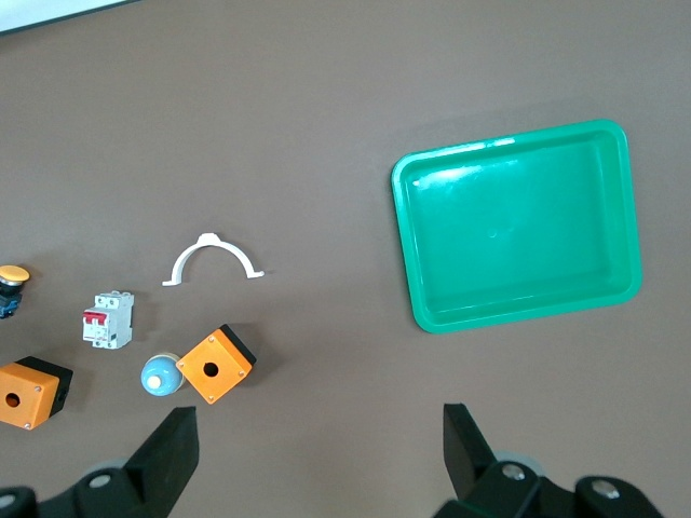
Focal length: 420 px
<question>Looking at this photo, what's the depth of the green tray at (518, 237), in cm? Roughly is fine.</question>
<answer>62</answer>
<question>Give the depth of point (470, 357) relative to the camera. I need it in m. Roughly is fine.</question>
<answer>0.64</answer>
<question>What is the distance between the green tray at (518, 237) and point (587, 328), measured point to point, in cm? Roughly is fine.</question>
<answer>18</answer>
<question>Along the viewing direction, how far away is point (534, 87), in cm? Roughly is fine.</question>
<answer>60</answer>
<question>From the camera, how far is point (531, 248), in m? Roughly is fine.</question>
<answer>0.62</answer>
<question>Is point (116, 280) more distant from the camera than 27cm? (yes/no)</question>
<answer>yes</answer>
